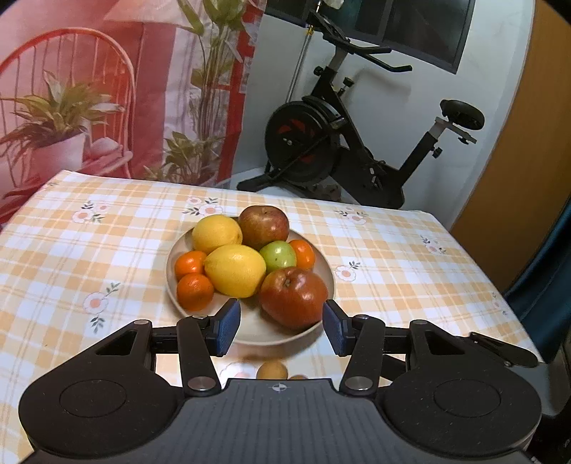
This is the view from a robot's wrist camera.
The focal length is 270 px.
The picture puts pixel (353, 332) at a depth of 4.1 inches.
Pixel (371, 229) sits 18.9 inches from the camera.
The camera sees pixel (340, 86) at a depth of 44.5 inches.
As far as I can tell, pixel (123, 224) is 13.6 inches from the camera.
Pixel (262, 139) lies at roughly 63.0 inches from the camera.
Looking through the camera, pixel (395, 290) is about 14.2 inches away.
